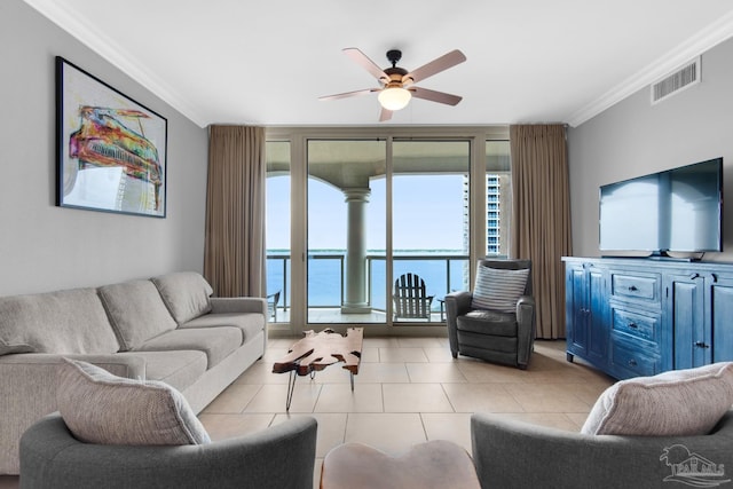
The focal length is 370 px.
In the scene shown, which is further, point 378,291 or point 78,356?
point 378,291

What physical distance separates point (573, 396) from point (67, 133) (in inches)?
159

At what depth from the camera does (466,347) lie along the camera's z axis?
144 inches

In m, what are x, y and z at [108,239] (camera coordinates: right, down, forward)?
(-2.01, -0.04, 2.84)

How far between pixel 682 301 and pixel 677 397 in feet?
6.45

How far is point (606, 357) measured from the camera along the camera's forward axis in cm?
306

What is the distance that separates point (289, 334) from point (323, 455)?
2739 millimetres

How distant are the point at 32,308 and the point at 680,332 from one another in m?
3.86

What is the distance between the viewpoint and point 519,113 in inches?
167

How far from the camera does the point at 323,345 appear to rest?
2830mm

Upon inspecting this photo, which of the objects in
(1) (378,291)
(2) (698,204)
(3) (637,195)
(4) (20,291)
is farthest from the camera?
(1) (378,291)

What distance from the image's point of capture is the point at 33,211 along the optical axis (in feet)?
7.20

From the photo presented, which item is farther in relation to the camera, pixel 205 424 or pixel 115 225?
pixel 115 225

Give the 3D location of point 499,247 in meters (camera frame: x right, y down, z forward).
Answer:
(1.71, 0.04, 4.68)

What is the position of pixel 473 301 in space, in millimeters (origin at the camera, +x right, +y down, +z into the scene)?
(1166, 624, 3977)

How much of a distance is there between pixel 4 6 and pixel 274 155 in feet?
9.42

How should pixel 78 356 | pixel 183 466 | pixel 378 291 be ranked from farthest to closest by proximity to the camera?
1. pixel 378 291
2. pixel 78 356
3. pixel 183 466

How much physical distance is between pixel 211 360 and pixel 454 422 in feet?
5.57

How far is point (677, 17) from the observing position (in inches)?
96.7

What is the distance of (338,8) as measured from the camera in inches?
93.1

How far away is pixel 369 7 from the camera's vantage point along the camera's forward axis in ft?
7.70

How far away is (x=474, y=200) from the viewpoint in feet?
15.3

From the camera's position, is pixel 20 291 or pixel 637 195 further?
pixel 637 195
